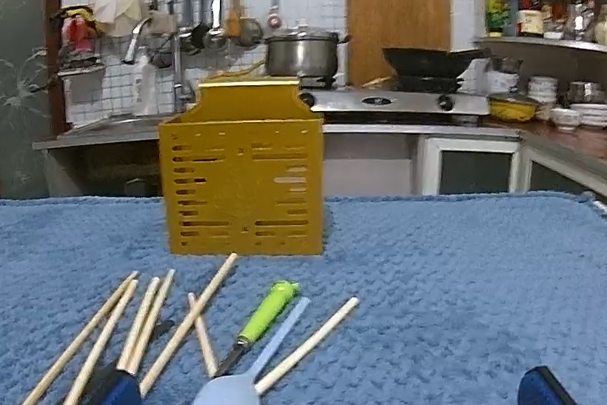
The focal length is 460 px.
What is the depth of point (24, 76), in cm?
166.2
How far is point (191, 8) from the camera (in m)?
1.548
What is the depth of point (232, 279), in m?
0.384
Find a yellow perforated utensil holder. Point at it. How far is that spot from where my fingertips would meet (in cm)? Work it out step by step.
Where the fingertips would meet: pixel (331, 363), depth ≈ 12.9 cm
Yellow perforated utensil holder: pixel (241, 159), depth ≈ 40.3 cm
Ahead = object depth - fingertip depth = 40.3 - 12.9 = 27.4 cm
Right of the fingertips ≈ -7.8 cm
Down from the fingertips ≈ -10.6 cm
Total distance = sqrt(ahead^2 + right^2 + down^2) = sqrt(27.4^2 + (-7.8)^2 + (-10.6)^2) = 30.4 cm
